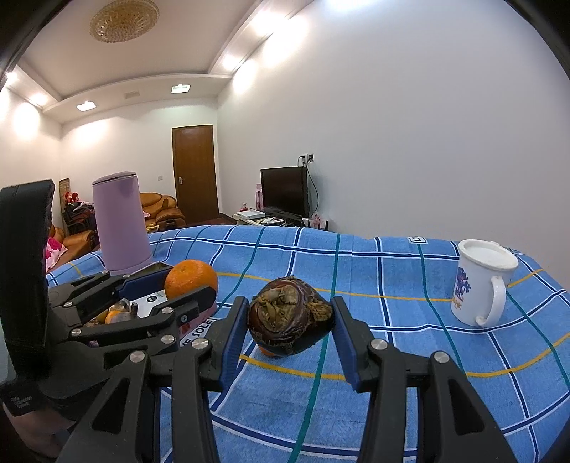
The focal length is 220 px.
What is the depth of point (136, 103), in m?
2.870
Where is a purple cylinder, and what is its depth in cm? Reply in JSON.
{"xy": [123, 237], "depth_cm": 38.8}
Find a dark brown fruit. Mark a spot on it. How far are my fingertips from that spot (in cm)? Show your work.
Where the fingertips would meet: pixel (289, 305), depth ≈ 12.9 cm
Dark brown fruit: pixel (289, 315), depth ≈ 10.0 cm
Forward = object depth − fingertip depth = 10.0 − 12.9 = -2.9 cm
Right of the fingertips ≈ 0.0 cm
Down from the fingertips ≈ -0.3 cm
Total distance = √(forward² + right² + down²) = √((-2.9)² + 0.0² + (-0.3)²) = 2.9 cm
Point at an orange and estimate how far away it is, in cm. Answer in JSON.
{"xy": [187, 275], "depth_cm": 15.6}
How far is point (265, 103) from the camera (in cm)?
223.9
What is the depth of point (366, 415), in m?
0.132
